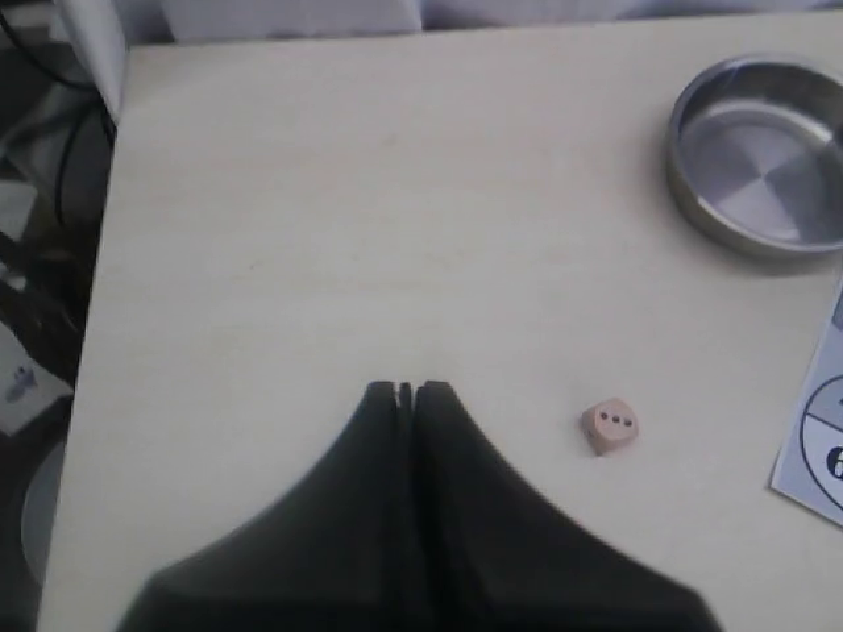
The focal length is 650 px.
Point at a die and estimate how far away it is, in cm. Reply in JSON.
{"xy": [610, 421], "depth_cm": 45.0}
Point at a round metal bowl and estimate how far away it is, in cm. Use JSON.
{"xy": [756, 124], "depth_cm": 57.4}
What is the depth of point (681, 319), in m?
0.507
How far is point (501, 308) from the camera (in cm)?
51.6
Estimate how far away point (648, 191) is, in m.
0.556
